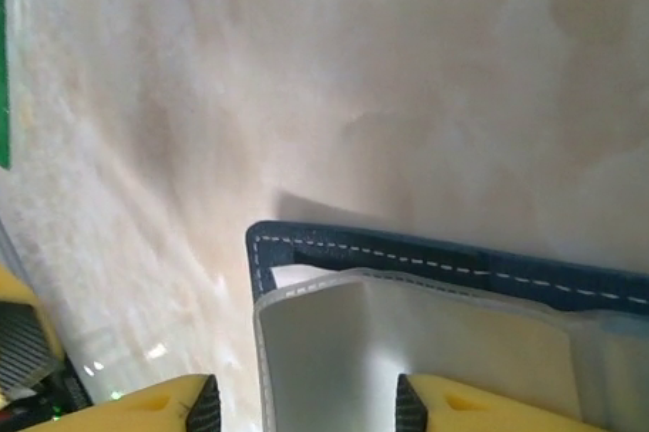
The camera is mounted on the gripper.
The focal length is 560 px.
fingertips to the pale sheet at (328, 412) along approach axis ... 1 cm.
